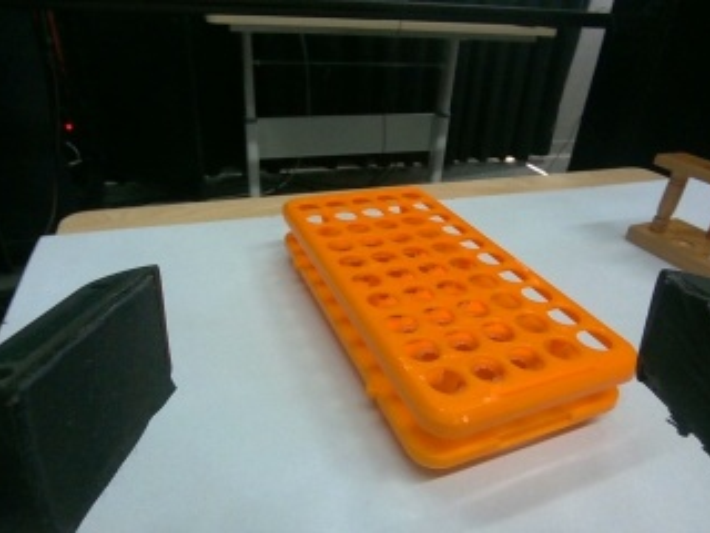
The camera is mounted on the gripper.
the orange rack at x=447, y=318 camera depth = 26.9 centimetres
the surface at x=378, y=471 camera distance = 23.0 centimetres
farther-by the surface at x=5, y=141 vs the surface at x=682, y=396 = 110.4 centimetres
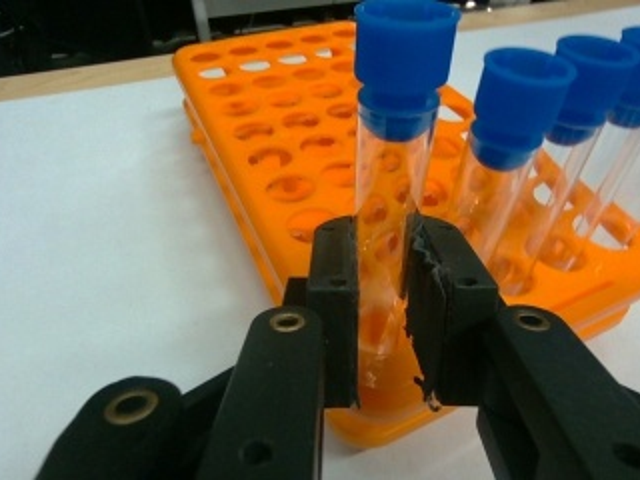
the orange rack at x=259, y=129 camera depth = 20.0 centimetres
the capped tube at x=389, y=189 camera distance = 7.5 centimetres
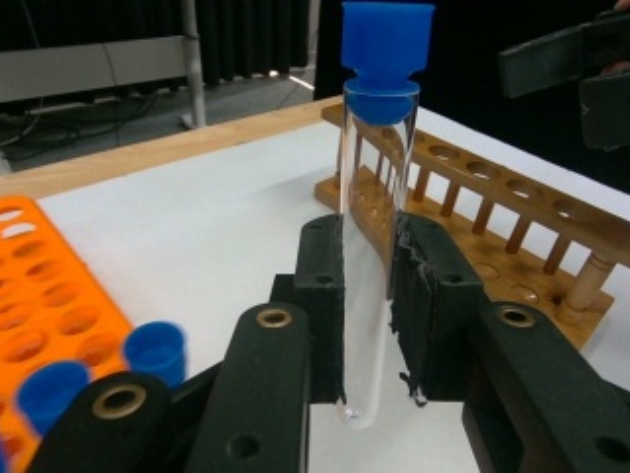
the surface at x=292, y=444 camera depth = 4.9 centimetres
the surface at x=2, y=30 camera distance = 157.5 centimetres
